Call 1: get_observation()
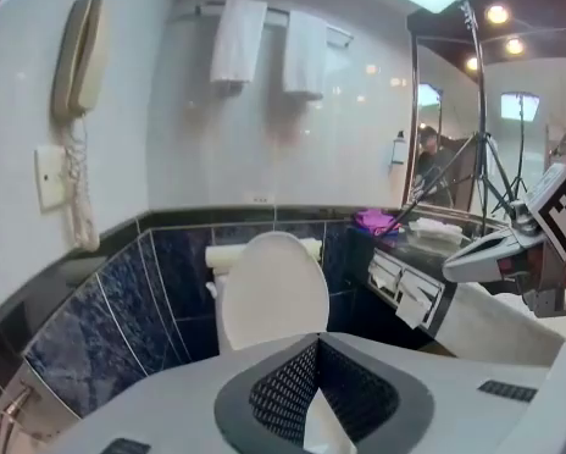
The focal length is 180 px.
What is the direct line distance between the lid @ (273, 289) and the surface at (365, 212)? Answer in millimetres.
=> 549 mm
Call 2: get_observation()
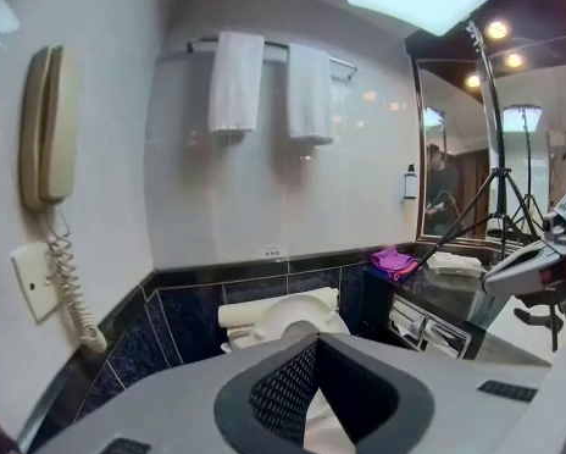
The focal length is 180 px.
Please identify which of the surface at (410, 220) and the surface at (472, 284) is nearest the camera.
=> The surface at (472, 284)
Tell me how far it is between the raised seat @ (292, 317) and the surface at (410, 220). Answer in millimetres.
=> 757 mm
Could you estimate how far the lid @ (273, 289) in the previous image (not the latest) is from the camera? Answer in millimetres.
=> 563 mm
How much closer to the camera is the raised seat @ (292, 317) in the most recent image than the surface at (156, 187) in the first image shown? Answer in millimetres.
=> 127 mm
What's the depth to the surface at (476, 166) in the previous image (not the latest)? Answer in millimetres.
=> 616 mm
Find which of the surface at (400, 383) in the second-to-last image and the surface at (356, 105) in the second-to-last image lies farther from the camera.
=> The surface at (356, 105) in the second-to-last image
